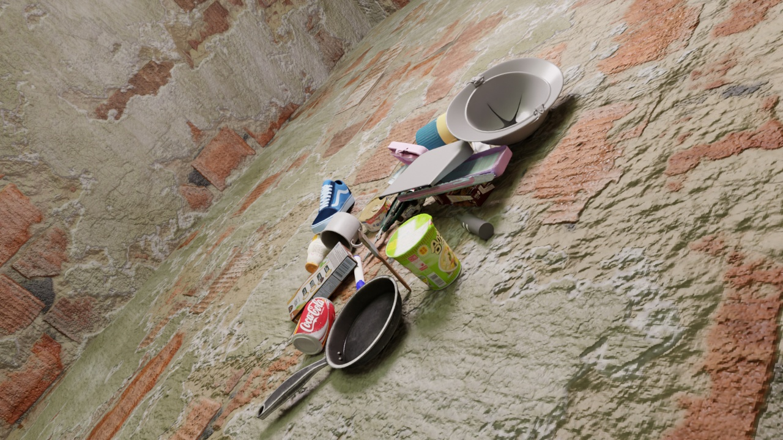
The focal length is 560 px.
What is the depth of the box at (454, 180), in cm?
109.9
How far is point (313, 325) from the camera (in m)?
1.08
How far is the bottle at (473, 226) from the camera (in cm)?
101.9
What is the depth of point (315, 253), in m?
1.34
